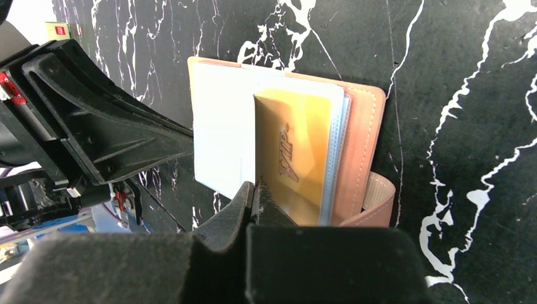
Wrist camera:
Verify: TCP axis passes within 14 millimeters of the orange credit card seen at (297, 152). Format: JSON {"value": false}
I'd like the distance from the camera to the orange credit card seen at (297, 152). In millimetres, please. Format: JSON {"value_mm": 149}
